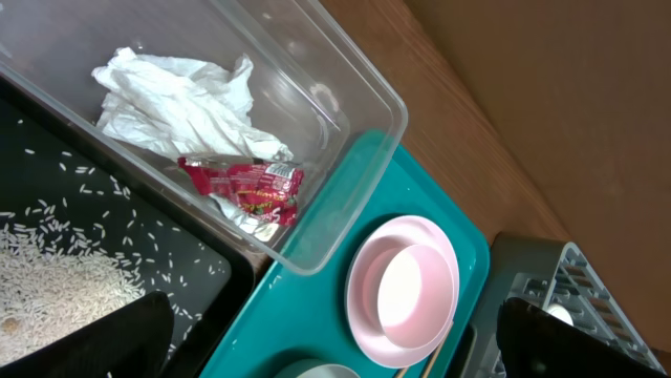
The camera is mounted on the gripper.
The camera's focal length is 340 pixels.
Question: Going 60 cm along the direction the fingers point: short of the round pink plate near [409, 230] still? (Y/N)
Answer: N

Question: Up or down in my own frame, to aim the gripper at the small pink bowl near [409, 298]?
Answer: down

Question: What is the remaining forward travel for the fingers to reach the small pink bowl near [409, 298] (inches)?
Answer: 10.5

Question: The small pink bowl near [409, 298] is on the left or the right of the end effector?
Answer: right

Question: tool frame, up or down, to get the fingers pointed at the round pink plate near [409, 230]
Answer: down

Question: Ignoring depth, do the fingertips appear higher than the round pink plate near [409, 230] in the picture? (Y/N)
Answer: N

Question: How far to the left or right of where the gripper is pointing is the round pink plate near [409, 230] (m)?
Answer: right 0.092

